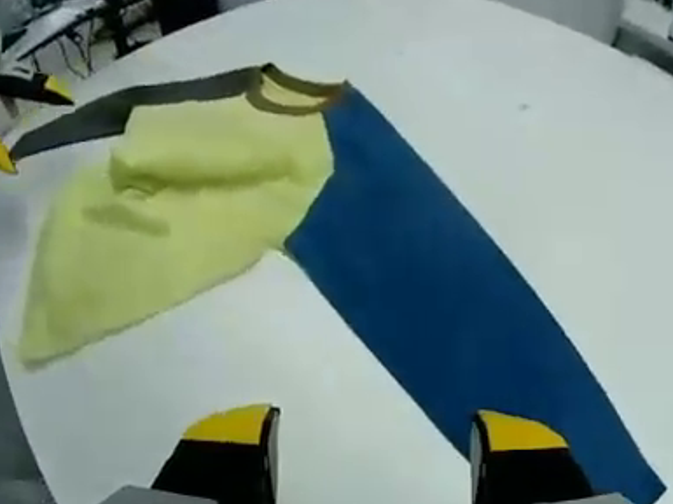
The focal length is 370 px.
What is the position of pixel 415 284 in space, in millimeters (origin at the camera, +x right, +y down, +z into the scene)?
(53, 22, 245)

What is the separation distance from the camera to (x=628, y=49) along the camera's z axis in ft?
4.449

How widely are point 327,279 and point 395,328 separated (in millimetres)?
58

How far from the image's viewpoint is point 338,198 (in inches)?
11.56

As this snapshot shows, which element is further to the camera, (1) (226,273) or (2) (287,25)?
(2) (287,25)

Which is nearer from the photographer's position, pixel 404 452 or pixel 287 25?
pixel 404 452

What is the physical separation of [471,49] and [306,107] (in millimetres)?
329

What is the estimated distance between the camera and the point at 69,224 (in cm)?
29.7

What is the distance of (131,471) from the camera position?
6.73 inches

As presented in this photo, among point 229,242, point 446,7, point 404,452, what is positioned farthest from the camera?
point 446,7

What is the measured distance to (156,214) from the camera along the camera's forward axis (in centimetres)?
29.8

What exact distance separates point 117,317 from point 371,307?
184 millimetres

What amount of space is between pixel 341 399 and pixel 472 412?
77mm

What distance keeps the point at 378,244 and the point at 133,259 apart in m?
0.195

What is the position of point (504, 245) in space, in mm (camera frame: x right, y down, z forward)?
(128, -4, 264)

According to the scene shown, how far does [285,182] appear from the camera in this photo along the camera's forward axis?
30.7 centimetres

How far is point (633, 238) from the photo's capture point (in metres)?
0.261

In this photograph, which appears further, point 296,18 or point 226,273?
point 296,18

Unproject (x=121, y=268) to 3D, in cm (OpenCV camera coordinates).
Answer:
(-17.4, 1.4, 26.3)

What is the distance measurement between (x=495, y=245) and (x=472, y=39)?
484 millimetres

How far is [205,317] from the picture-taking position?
23.8 centimetres

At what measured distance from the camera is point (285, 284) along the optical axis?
0.252m

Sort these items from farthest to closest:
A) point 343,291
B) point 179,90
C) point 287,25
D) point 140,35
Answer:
point 140,35 > point 287,25 > point 179,90 > point 343,291
